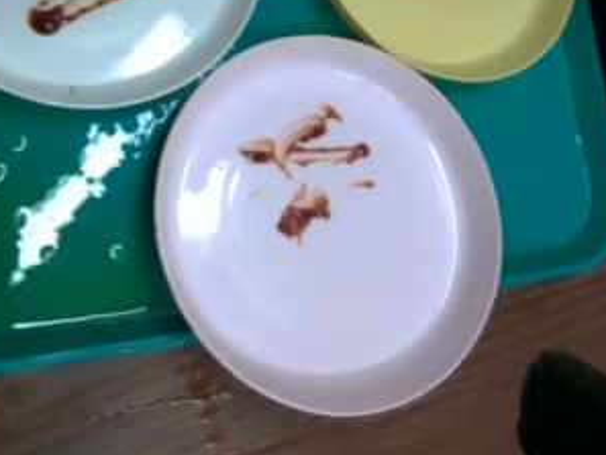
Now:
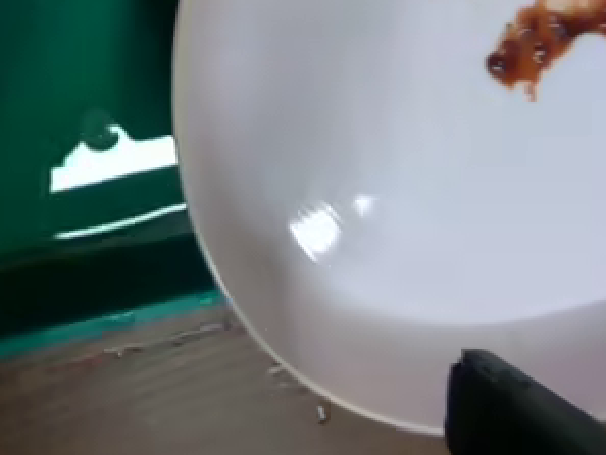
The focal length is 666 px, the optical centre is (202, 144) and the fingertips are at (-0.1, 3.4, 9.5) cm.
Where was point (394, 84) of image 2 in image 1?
[241, 236]
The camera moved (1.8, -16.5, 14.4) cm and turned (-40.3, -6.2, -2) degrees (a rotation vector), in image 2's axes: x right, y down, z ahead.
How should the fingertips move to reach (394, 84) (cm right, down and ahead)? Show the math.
Same point in image 1: (241, 236)
Lens distortion: small
Without the rotation = (241, 236) rotated by (40.3, 6.2, 2) degrees = (336, -279)
Parallax in y = -279 - 84 = -363 px
Pixels from centre = -279 - 144 = -423 px
Depth = (focal length × move down - pixels from centre × move ahead) / parallax = (666 × (-16.5) - (-423) × 14.4) / (-363) = (-10989 - (-6091.2)) / (-363) = -4897.8 / (-363) = 13.5 cm
Right of the camera = (x - centre x) × depth / focal length = (394 - 202) × 13.5 / 666 = 3.9 cm
Down from the camera = (y - centre y) × depth / focal length = (84 - 144) × 13.5 / 666 = -1.2 cm
From the fingertips = (right, down, depth) - fingertips = (3.9, -1.2, 13.5) - (-0.1, 3.4, 9.5) = (4.0, -4.6, 4.0) cm
If I closed now, would that point be between the fingertips? no
